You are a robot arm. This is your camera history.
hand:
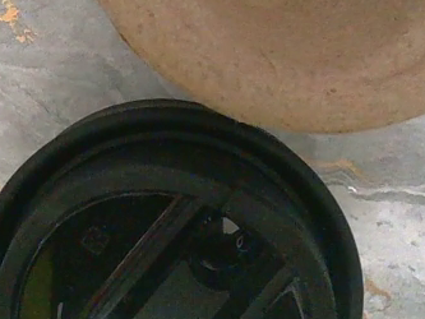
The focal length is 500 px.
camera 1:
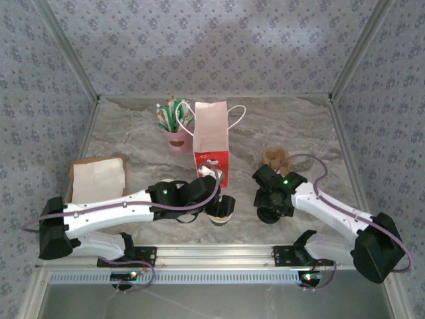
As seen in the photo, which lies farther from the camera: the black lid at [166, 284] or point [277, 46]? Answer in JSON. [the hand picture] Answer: {"answer": "black lid at [166, 284]"}
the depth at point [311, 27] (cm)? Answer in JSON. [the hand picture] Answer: {"answer_cm": 8.4}
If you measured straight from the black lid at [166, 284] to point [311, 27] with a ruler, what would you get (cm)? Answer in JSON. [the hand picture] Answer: {"answer_cm": 5.6}
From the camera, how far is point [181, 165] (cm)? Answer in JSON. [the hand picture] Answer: {"answer_cm": 9.8}
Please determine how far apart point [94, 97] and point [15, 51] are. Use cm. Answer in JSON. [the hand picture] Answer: {"answer_cm": 2.4}
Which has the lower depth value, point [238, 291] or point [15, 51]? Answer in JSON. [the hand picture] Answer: {"answer": "point [238, 291]"}
